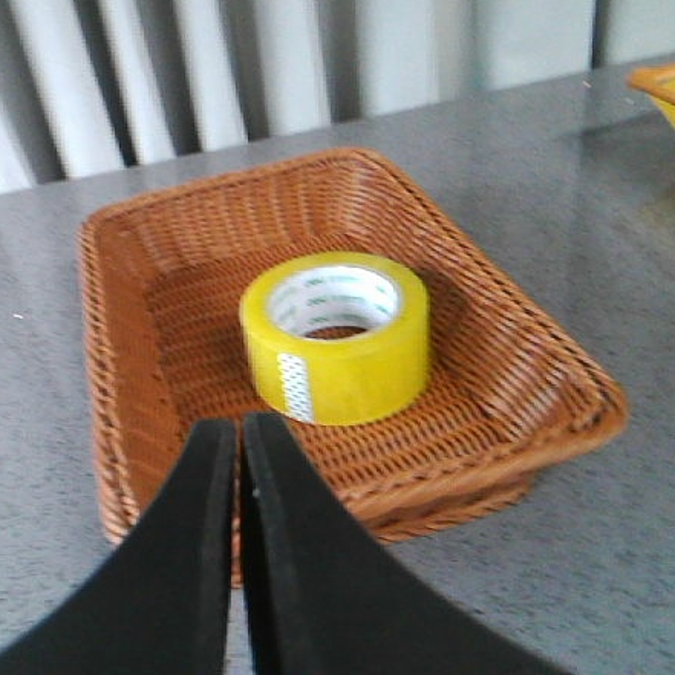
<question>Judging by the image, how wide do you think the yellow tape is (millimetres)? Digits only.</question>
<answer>103</answer>
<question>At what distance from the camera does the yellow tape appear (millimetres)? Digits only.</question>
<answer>406</answer>
